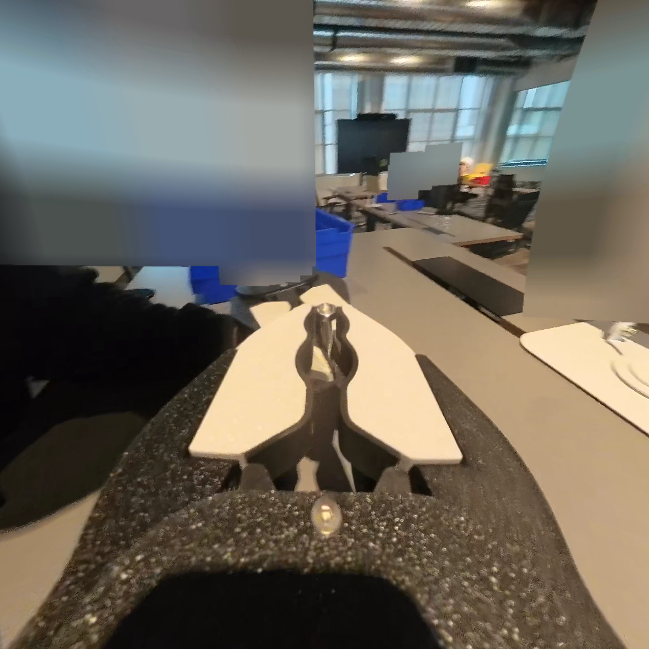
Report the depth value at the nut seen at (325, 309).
13.5 cm
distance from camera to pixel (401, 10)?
356.2 cm
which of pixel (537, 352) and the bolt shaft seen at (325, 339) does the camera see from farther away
pixel (537, 352)
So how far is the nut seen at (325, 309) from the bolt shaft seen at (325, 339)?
1.7 cm
